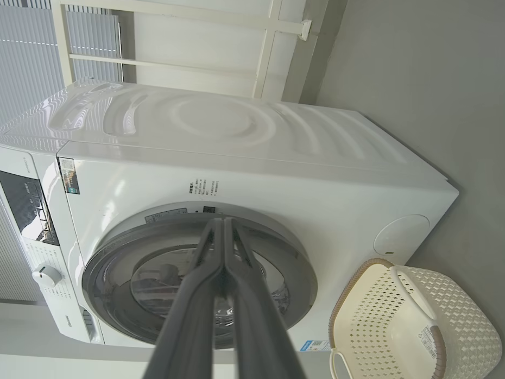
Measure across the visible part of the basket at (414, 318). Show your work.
Actual size ~ 29.5 cm
Edge pixels: (330, 318), (487, 318)
Size in pixels = 487 - 330 = 157 px
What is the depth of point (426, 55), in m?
0.58
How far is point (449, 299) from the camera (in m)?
0.42
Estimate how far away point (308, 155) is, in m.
0.51
